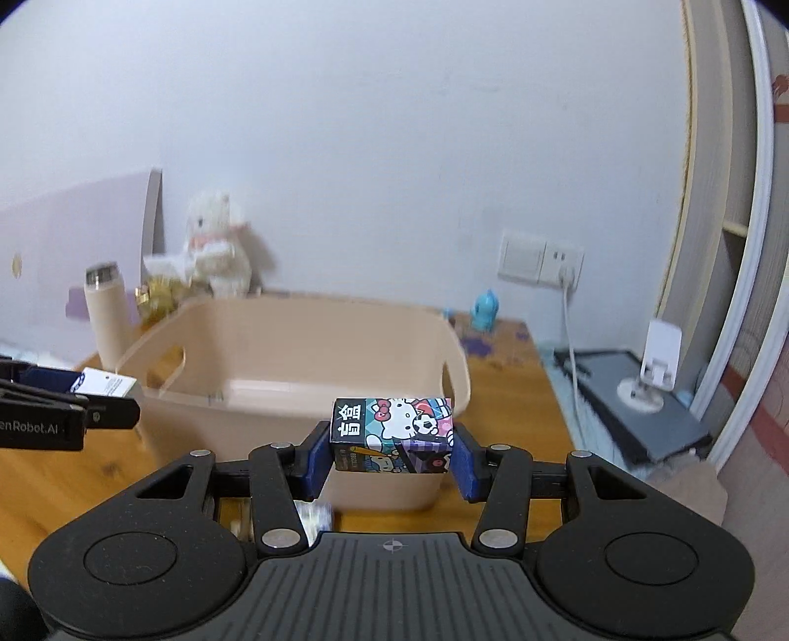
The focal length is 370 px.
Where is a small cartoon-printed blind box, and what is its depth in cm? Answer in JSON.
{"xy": [393, 434], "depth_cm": 13.0}
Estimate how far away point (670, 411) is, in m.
0.521
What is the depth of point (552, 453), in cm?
38.3
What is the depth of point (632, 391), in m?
0.562
